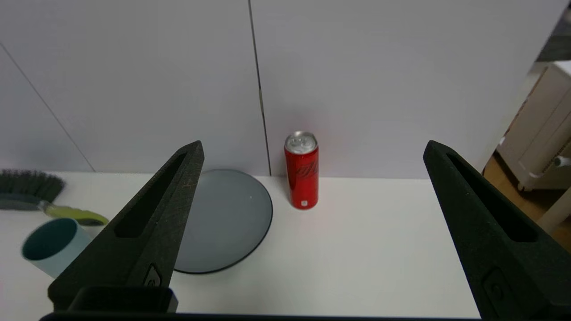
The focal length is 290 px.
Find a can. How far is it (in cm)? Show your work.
Location: (302, 170)
Edge pixels: (286, 170), (318, 170)
Size in pixels = 318 - 286 = 32 px
Physical size ≈ 5.5 cm
Depth = focal length · physical size / size in pixels = 290 · 5.5 / 32 = 49.8 cm
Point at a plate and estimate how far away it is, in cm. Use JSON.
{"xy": [227, 218], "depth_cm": 55.1}
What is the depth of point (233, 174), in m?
0.61
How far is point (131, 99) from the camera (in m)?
0.50
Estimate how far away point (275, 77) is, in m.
0.45
